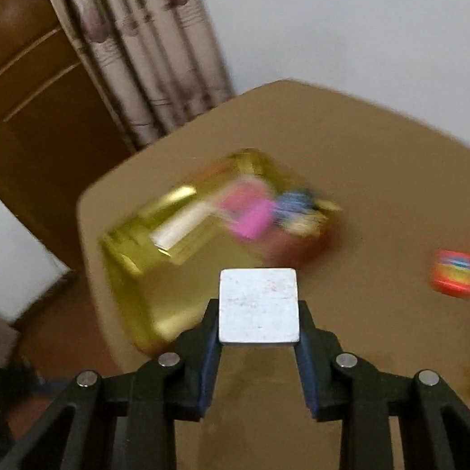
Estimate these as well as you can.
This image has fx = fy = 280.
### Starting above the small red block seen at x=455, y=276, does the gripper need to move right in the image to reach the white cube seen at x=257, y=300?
no

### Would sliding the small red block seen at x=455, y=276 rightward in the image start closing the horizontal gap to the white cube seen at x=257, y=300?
no

